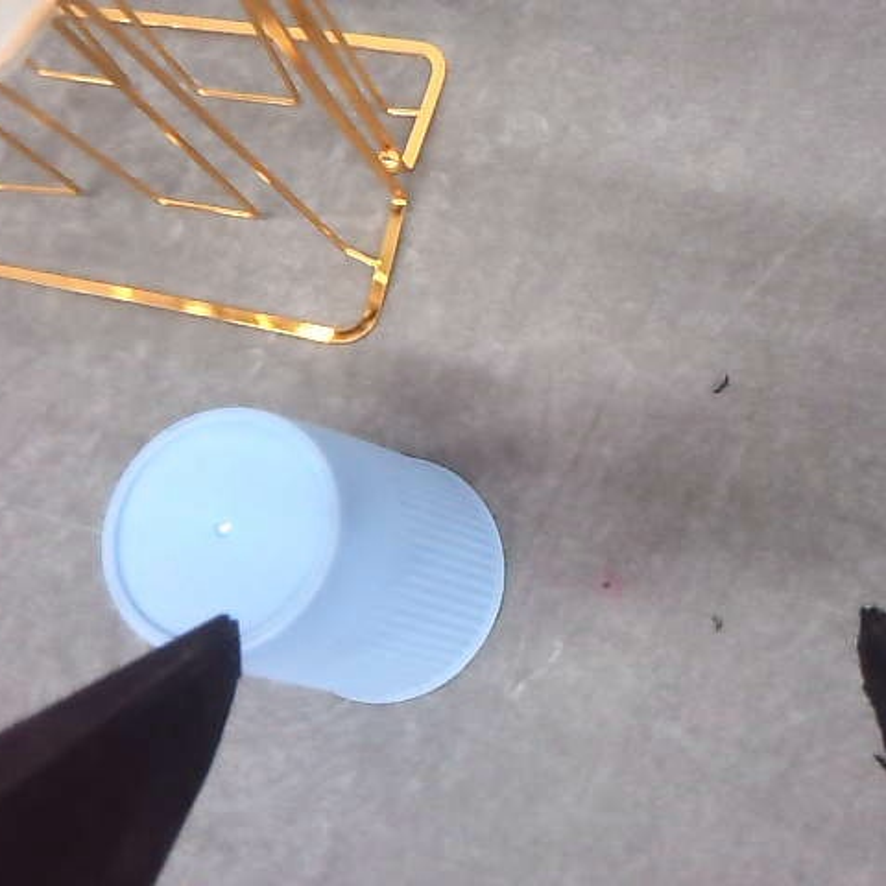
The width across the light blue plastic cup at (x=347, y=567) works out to 5.8 centimeters.
